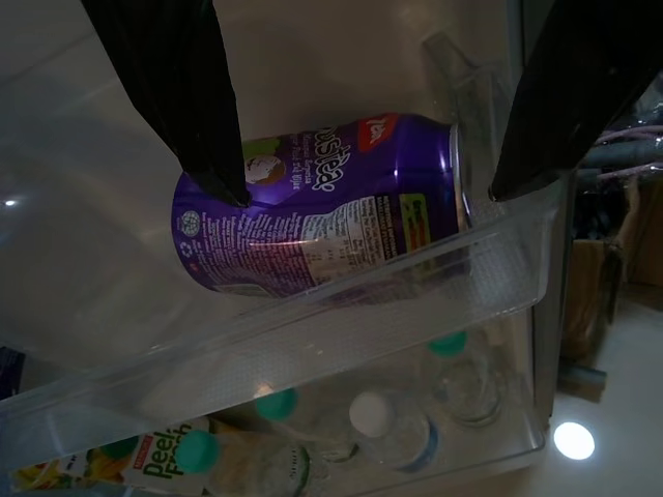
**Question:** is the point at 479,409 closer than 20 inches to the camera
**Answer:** yes

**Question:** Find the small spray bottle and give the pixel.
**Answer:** no small spray bottle visible

